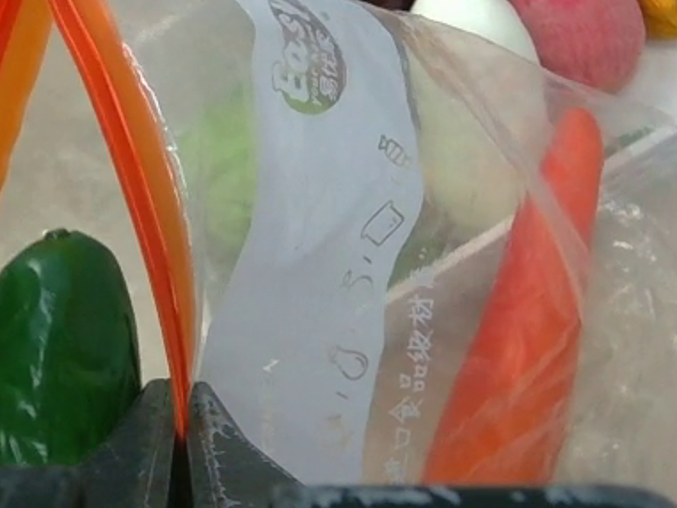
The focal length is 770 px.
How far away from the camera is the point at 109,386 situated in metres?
0.131

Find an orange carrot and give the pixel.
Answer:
[523, 301]

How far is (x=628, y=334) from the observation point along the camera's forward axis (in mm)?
376

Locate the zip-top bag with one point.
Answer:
(349,212)

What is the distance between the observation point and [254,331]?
0.157 metres

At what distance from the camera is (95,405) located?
12.8 cm

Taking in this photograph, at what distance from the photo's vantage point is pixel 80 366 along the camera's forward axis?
5.02 inches

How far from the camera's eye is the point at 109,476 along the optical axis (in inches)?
3.41

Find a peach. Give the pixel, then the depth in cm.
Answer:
(580, 16), 37.6 cm

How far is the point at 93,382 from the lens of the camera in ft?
0.421

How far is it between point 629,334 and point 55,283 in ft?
1.001

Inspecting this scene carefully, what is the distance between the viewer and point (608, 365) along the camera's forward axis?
37.0 cm

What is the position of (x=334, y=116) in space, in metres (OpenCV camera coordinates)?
(-0.001, -0.031, 0.176)

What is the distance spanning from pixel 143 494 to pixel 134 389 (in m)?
0.058

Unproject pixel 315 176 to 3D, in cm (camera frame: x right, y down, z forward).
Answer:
(-0.6, -1.7, 17.0)
